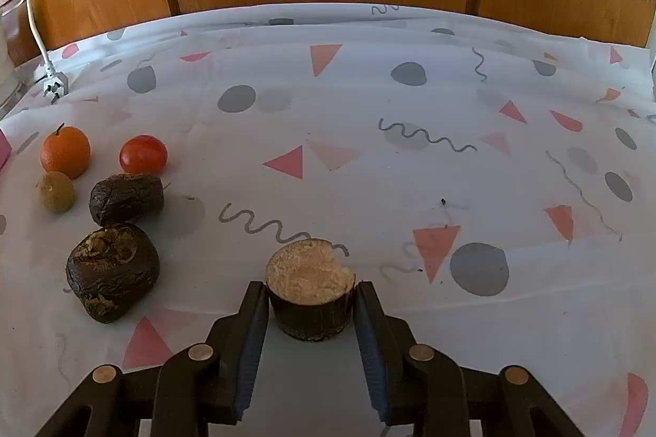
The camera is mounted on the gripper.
1. Does nudging the cut dark stub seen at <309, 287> toward the right edge of the picture mean closing in on the tomato seen at <145, 153> sideways?
no
2. Someone behind the camera has a finger on the tomato seen at <145, 153>. Should I tell them to slide it right or left to reach the cut dark stub?
right
3. With only the camera's flash as light, would the tomato seen at <145, 153> receive more flash light than the cut dark stub?
no
4. Splitting the image down the middle and listing items per half, on which half's list, right or left, does the patterned cloth seen at <503, 176> appear?
right
5. If a portrait-mode effect kept the foreground crisp and blurred the background, which of the tomato seen at <145, 153> or the cut dark stub would end up blurrier?
the tomato
